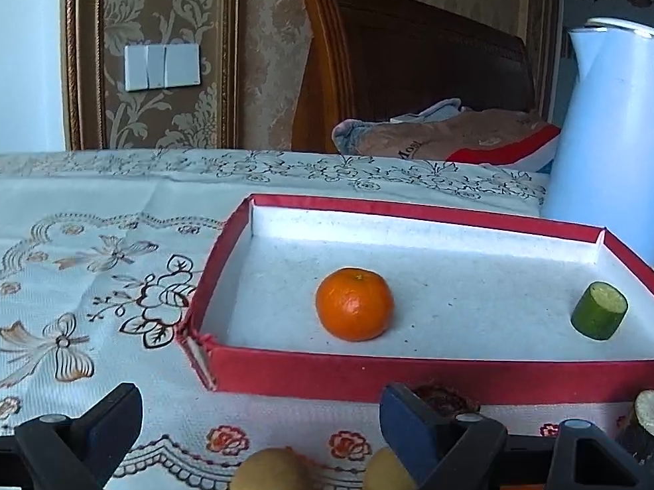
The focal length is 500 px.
Prompt: If this photo is mirrored horizontally, which side of the mandarin located at <353, 300> will the pale blue electric kettle be on, right or left?
[a] right [b] left
Response: b

Prompt: To slide the pale blue electric kettle to the nearest side edge of the photo, which way should it move, right or left?
[a] right [b] left
Response: a

Prompt: When rendering a z-buffer whose values increase with distance from the camera, which has the smaller value, the brownish-yellow round fruit located at <272, 485> or the pale blue electric kettle?
[a] the pale blue electric kettle [b] the brownish-yellow round fruit
Response: b

Prompt: Would a student be correct in claiming the camera is closer to the mandarin located at <353, 300> than to the pale blue electric kettle?
[a] no [b] yes
Response: b

